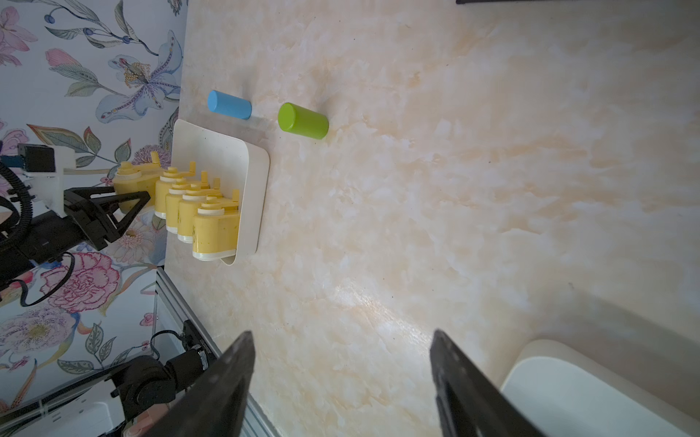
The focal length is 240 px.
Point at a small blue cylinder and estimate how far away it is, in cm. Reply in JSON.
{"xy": [229, 105], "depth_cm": 37.2}
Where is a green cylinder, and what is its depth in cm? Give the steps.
Location: (302, 122)
Opposite edges: (278, 114), (328, 130)
Span in pixels = sqrt((328 - 278)^2 + (130 - 114)^2) = 52 px
Physical span: about 6.2 cm
Depth = focal length * physical span / span in pixels = 240 * 6.2 / 52 = 28.6 cm
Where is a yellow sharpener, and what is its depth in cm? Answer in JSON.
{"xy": [171, 175], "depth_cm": 42.8}
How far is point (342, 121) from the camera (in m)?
0.295
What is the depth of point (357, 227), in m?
0.289
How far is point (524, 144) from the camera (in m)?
0.192
